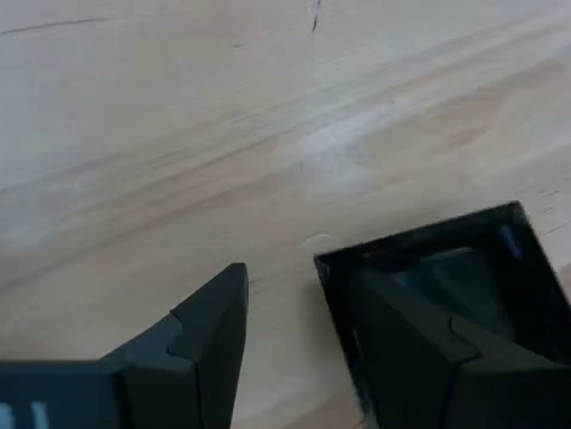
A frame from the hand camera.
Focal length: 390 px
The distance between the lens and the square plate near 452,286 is 11.2 cm.
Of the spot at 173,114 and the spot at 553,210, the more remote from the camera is the spot at 553,210.
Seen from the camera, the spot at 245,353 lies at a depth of 11.3 cm.
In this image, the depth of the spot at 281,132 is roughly 10.4 cm.
